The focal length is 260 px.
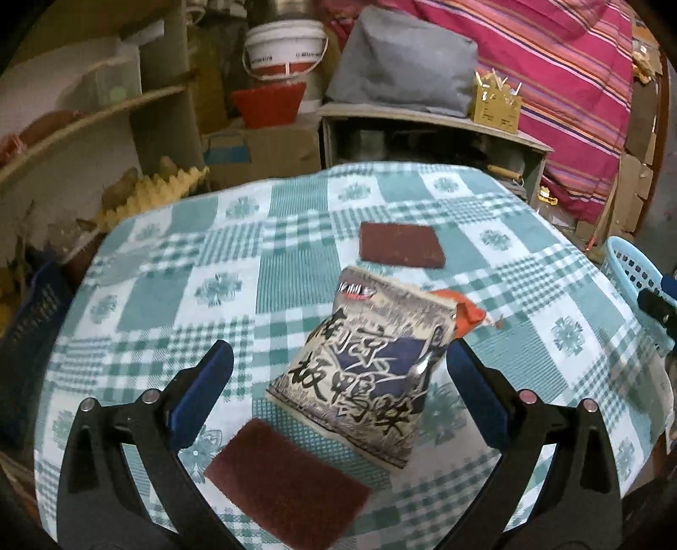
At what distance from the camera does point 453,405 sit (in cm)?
14.4

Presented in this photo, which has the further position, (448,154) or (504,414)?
(448,154)

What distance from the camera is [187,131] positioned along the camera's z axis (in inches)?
21.93

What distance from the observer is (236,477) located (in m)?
0.10

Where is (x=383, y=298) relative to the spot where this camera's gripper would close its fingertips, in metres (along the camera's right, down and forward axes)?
(0.030, -0.016, 0.039)

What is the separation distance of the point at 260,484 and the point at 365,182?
0.38m

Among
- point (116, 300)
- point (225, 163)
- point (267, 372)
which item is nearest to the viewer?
point (267, 372)

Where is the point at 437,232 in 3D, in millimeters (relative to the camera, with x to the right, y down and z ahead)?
(117, -44, 290)

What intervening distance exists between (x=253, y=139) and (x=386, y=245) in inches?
21.55

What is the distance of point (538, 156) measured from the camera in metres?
0.61

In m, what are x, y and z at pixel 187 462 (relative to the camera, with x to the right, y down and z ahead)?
(-0.097, 0.124, 0.112)

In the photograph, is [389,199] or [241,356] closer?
[241,356]

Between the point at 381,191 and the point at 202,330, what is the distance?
0.29 metres

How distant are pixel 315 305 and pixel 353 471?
13.3cm

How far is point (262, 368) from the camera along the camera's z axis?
17.0 cm

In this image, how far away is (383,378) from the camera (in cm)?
13.8

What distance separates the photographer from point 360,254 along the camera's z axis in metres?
0.25

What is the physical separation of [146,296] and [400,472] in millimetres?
273

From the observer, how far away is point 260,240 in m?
0.28

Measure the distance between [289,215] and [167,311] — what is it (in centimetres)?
18.4

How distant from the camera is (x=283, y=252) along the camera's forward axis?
0.27m

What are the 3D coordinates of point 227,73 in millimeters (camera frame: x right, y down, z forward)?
(-417, -735, 709)

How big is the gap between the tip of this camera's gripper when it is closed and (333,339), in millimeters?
24

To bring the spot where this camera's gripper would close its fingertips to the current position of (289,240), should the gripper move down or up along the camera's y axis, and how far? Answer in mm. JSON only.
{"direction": "up", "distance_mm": 67}

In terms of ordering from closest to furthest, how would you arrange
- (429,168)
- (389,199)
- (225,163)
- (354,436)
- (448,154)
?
(354,436)
(389,199)
(429,168)
(225,163)
(448,154)

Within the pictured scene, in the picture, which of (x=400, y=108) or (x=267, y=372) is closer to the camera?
(x=267, y=372)

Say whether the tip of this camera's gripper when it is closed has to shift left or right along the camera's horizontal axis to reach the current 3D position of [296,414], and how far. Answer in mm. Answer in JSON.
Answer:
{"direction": "left", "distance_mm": 25}
